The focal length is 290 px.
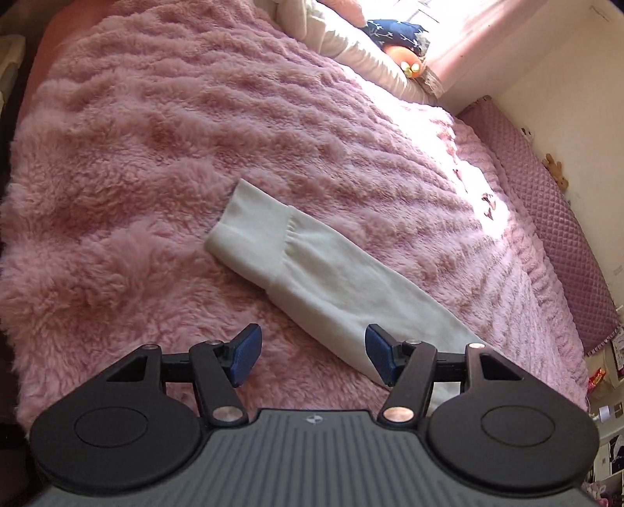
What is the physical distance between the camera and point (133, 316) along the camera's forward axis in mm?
143

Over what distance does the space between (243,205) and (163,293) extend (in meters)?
0.104

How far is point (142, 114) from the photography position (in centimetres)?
21.3

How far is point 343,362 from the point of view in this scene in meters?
0.222

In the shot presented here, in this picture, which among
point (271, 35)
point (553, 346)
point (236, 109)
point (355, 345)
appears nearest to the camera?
point (355, 345)

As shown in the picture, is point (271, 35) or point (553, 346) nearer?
point (271, 35)

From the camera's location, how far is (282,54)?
1.680ft

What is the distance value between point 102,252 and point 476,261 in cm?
69.5

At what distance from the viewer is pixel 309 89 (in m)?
0.477

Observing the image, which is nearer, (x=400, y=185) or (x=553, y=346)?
(x=400, y=185)

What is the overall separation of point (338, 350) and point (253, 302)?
0.077 metres

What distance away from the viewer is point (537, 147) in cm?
161.4

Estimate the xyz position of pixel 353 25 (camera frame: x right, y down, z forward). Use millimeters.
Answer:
(201, -1178, 1099)

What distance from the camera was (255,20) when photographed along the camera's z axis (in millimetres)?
500

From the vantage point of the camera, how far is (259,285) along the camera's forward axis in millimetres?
206

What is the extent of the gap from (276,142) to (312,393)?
0.874ft

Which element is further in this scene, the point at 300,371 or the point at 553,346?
the point at 553,346

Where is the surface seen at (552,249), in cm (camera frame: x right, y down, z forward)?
(162.1, -7.5, 147.3)

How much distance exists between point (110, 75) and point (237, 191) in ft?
0.675

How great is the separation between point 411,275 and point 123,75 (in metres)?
0.416

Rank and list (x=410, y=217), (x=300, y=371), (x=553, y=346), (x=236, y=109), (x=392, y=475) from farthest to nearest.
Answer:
(x=553, y=346)
(x=410, y=217)
(x=236, y=109)
(x=300, y=371)
(x=392, y=475)

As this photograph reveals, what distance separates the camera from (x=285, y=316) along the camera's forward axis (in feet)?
0.692

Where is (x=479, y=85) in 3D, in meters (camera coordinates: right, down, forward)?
(1.145, -1.206, 1.491)
